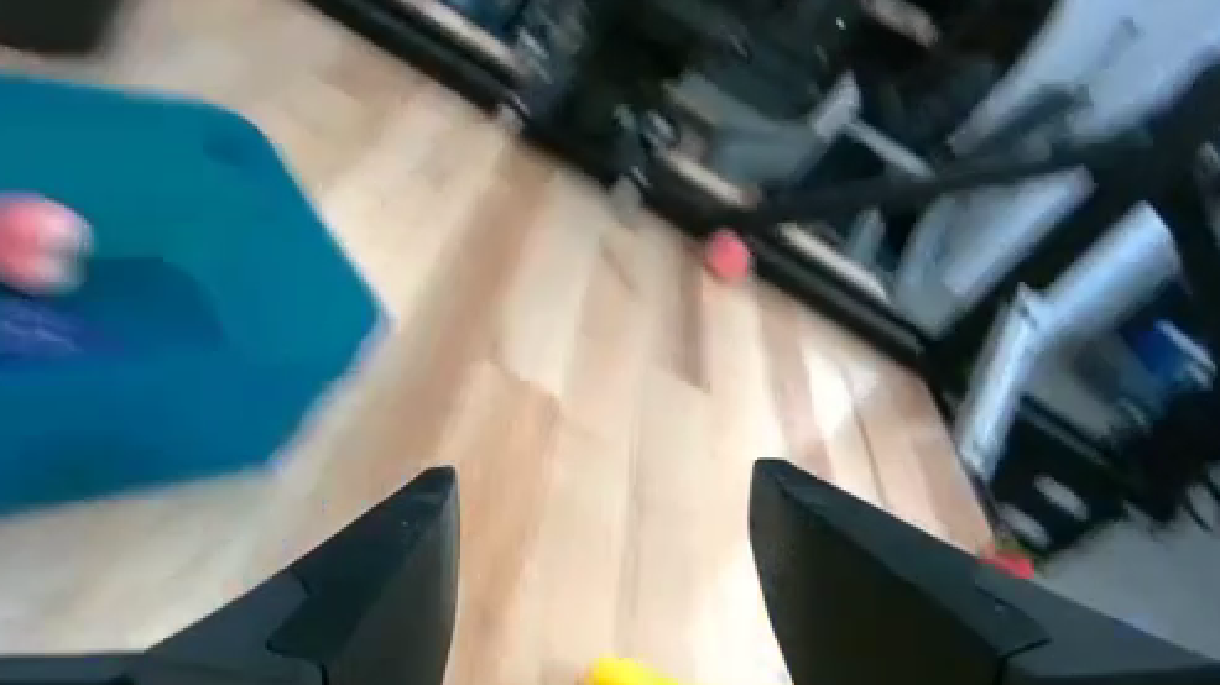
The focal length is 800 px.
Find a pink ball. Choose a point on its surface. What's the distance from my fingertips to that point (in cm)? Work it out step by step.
Where the fingertips would meet: at (602, 499), depth ~ 11.0 cm
Pink ball: at (28, 241), depth ~ 25.7 cm
Ahead = object depth - fingertip depth = 25.7 - 11.0 = 14.7 cm
Right of the fingertips ~ -17.2 cm
Down from the fingertips ~ -5.7 cm
Distance = sqrt(ahead**2 + right**2 + down**2) = sqrt(14.7**2 + (-17.2)**2 + (-5.7)**2) = 23.3 cm
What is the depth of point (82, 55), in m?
0.401
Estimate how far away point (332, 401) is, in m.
0.317
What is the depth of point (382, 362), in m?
0.350
